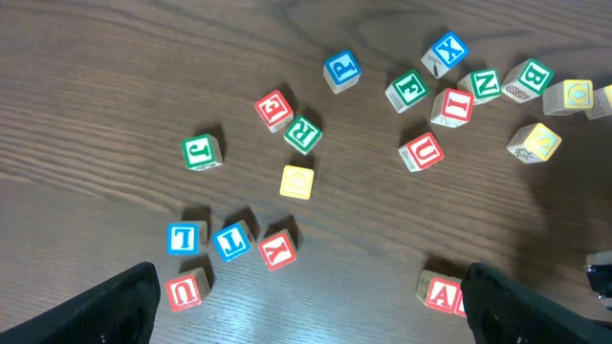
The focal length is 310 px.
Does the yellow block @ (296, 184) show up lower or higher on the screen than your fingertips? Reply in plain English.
In the frame, the yellow block @ (296, 184) appears higher than the fingertips.
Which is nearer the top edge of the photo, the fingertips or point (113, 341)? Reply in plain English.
The fingertips are closer to the top edge than point (113, 341).
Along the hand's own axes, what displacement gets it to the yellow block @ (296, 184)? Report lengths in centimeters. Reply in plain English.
It's 1.1 cm to the left, 7.8 cm down and 20.6 cm forward.
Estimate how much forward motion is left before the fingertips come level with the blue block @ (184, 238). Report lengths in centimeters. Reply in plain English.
Close to 17.8 cm.
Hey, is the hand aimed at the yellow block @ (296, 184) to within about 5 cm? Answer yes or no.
no
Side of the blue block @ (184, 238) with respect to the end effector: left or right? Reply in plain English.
Left!
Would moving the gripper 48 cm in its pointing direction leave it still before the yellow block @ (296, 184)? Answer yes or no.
no
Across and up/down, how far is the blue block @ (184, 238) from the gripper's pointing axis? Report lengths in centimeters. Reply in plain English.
To center the blue block @ (184, 238) on the tool axis, the gripper moves 12.4 cm to the left and 12.3 cm down.
